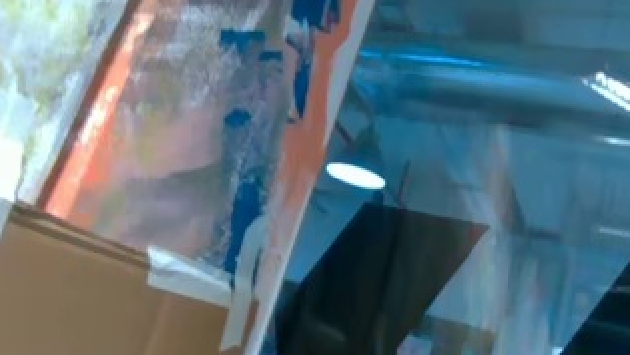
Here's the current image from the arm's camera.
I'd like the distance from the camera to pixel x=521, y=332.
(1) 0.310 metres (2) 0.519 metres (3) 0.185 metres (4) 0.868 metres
(4)
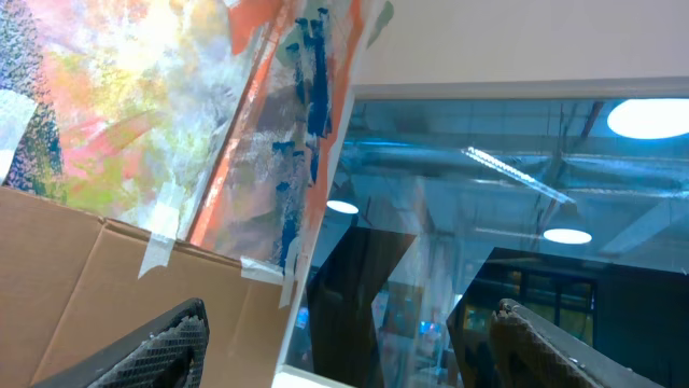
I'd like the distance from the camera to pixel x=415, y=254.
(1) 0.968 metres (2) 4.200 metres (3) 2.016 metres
(1)
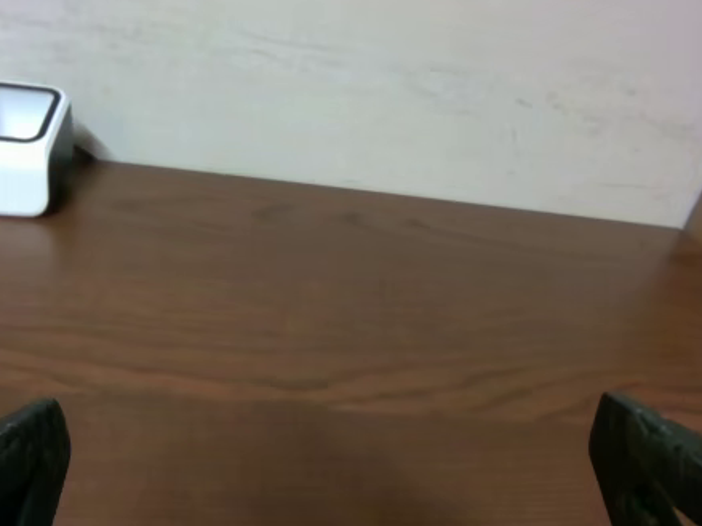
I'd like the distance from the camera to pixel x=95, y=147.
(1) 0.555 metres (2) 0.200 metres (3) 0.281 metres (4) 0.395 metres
(1)
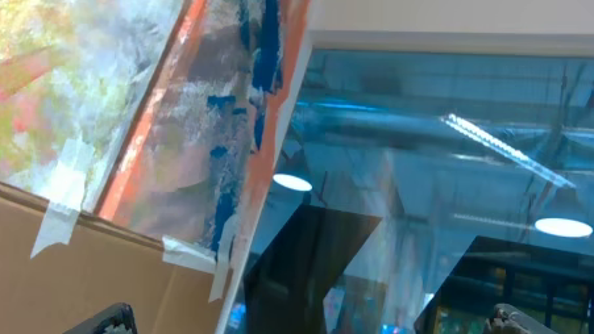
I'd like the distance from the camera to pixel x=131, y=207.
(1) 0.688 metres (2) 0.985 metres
(1)
